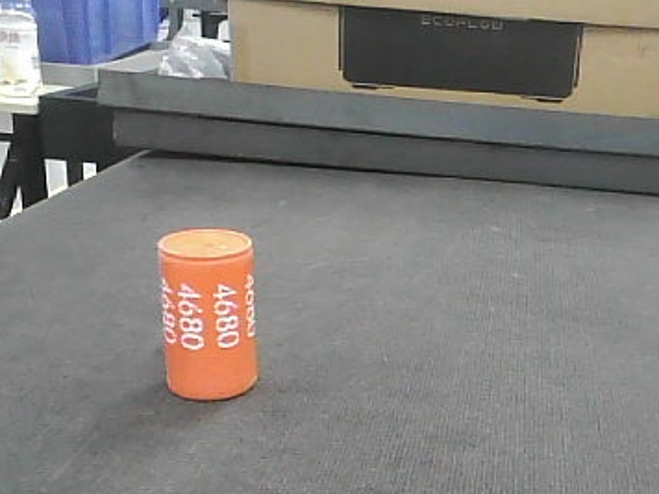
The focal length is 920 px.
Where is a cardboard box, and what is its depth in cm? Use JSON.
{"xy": [609, 69], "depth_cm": 91.6}
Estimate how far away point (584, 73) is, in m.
0.918
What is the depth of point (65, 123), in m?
1.380
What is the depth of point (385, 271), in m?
0.671
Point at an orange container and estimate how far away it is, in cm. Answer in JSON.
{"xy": [206, 263], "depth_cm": 44.1}
